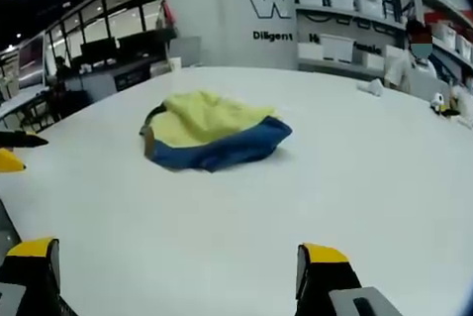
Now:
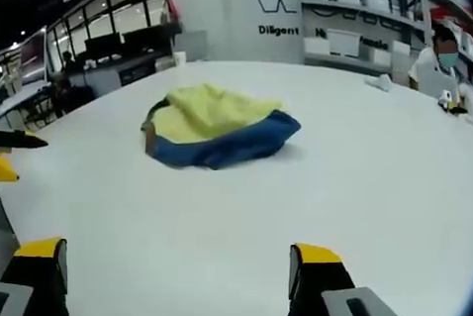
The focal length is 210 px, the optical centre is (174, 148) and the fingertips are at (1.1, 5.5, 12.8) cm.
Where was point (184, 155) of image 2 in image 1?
[181, 159]
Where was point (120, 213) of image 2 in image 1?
[121, 213]
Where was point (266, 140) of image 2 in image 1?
[259, 144]
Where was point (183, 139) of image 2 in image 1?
[180, 143]
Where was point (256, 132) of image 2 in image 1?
[250, 137]
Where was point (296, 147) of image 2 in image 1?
[288, 151]
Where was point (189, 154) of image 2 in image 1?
[186, 157]
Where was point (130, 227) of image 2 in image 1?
[131, 225]
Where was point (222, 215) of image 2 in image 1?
[218, 214]
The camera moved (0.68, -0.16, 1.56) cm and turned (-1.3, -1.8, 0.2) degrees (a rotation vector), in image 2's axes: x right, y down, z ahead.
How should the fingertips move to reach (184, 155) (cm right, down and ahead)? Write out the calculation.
In image 1: (181, 159)
Lens distortion: small
Corrected for the turn = (181, 159) rotated by (1.3, 1.8, -0.2) degrees = (188, 154)
Parallax in x = 188 - 184 = 4 px, too small to triangulate
Depth ≈ 31.6 cm
Right of the camera = (x - centre x) · depth / focal length = (184 - 174) · 31.6 / 210 = 1.5 cm
Down from the camera = (y - centre y) · depth / focal length = (155 - 148) · 31.6 / 210 = 1.1 cm
From the fingertips = (right, down, depth) - fingertips = (1.5, 1.1, 31.6) - (1.1, 5.5, 12.8) = (0.4, -4.4, 18.8) cm
Between the fingers? no
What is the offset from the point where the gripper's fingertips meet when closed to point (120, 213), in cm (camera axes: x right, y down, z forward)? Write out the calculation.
In image 1: (121, 213)
Lens distortion: small
Corrected for the turn = (121, 213) rotated by (1.3, 1.8, -0.2) degrees = (129, 208)
Parallax in x = 129 - 120 = 9 px, too small to triangulate
Depth ≈ 25.0 cm
Right of the camera ≈ -6.8 cm
Down from the camera ≈ 8.2 cm
From the fingertips = (right, down, depth) - fingertips = (-6.8, 8.2, 25.0) - (1.1, 5.5, 12.8) = (-7.9, 2.7, 12.2) cm
Between the fingers? no
